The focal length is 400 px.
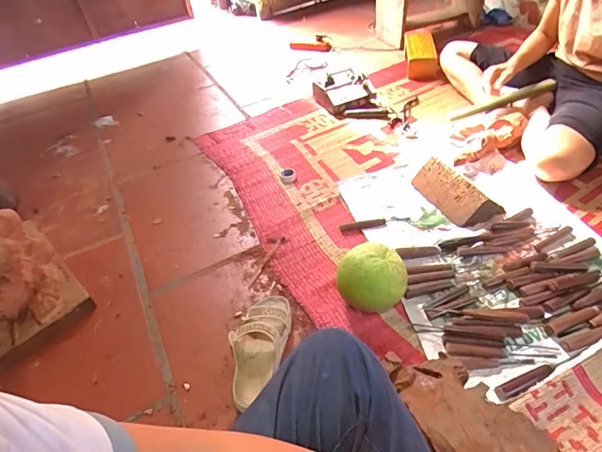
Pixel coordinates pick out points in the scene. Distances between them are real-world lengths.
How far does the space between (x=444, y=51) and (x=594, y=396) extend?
110.7 centimetres

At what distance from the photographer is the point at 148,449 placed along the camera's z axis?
259 millimetres

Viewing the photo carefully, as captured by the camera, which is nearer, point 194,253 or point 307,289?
point 307,289

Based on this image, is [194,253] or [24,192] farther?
[24,192]

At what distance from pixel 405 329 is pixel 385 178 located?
45.6 cm

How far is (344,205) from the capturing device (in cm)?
102.9

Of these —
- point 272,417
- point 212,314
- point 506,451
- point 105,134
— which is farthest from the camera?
point 105,134

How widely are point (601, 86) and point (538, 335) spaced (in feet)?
2.648

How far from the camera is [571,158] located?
0.906m

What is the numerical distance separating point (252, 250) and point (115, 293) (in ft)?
1.080

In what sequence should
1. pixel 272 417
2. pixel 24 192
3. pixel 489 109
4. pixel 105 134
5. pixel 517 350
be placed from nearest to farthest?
pixel 272 417
pixel 517 350
pixel 489 109
pixel 24 192
pixel 105 134

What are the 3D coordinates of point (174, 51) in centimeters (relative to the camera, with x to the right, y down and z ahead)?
(-63.4, -87.5, 198.6)

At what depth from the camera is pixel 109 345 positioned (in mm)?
840

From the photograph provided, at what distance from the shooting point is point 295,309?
2.744 ft

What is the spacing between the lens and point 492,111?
3.867 ft

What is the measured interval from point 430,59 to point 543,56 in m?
0.353

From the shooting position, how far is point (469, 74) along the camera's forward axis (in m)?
1.369

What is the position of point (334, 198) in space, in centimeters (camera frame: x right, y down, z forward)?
(8.8, -7.2, 105.5)

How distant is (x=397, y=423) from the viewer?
0.448 metres

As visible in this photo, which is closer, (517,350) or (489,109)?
(517,350)

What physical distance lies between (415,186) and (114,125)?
117.9cm

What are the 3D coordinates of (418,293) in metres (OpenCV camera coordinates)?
(0.243, 0.139, 0.816)

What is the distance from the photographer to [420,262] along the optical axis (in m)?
0.873
